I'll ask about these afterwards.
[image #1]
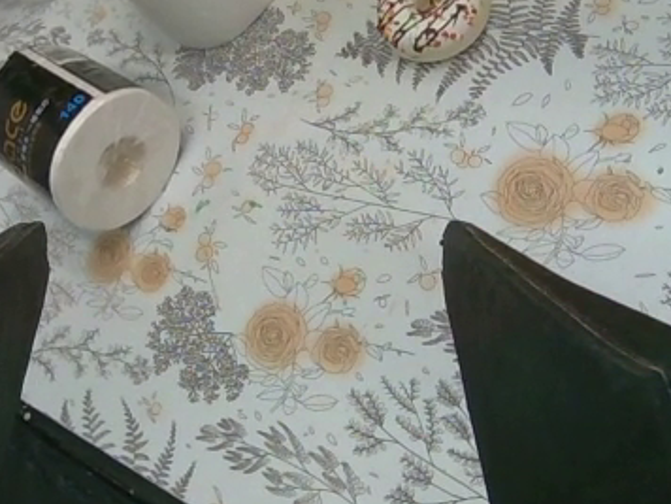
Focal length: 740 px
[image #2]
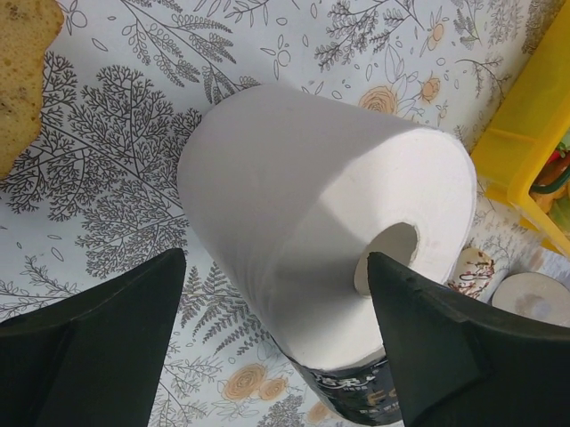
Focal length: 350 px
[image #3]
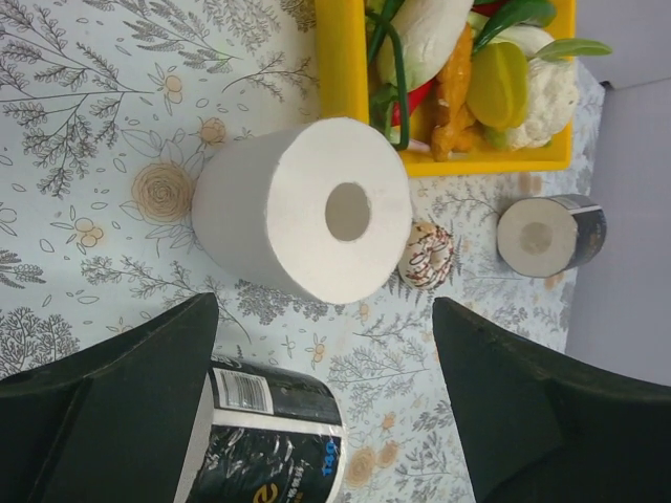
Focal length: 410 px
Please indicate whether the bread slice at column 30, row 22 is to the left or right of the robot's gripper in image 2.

left

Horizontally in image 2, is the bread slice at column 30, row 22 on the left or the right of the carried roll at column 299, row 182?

left

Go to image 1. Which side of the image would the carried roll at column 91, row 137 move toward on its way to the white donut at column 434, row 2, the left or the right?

right

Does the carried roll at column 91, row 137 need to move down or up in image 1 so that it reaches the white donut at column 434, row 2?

up

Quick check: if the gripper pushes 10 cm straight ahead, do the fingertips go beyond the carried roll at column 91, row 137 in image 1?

nope

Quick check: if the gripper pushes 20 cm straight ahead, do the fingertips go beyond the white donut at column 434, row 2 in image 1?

nope

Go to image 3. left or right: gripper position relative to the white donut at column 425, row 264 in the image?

left

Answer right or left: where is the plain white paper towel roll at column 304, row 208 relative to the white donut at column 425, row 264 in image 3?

left

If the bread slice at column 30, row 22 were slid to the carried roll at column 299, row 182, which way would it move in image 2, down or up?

down

